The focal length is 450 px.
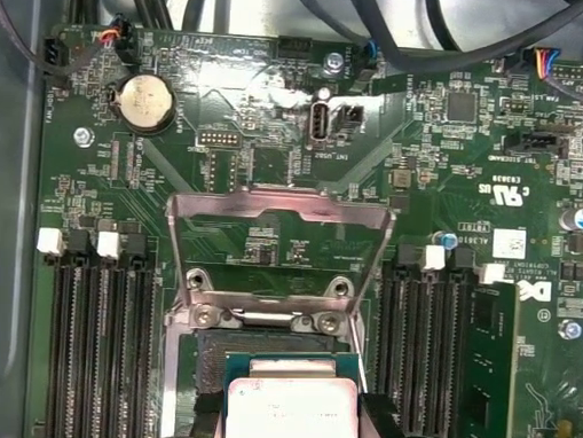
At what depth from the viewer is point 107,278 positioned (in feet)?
0.550

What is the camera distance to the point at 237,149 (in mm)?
179

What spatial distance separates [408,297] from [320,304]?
0.035 metres

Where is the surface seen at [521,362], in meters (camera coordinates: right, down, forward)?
(0.093, 0.058, 0.185)

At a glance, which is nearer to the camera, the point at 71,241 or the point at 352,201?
the point at 71,241

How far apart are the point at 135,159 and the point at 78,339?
73mm

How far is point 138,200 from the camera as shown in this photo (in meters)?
0.174

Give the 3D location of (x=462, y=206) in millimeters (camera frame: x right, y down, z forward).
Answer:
(68, -5, 185)

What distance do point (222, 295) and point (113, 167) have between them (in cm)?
6.5

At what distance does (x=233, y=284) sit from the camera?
0.176 meters

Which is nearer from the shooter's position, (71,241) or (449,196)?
(71,241)

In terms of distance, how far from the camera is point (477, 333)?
0.171 m

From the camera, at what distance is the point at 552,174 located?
18.9 cm

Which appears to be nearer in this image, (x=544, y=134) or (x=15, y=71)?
(x=15, y=71)

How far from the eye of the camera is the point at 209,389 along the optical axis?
0.168m

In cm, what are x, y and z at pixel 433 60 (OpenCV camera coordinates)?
(5.4, -6.0, 17.6)

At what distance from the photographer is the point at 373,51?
0.538 ft

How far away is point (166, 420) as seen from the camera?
6.69 inches

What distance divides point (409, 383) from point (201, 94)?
140mm

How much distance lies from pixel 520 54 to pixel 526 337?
112 mm
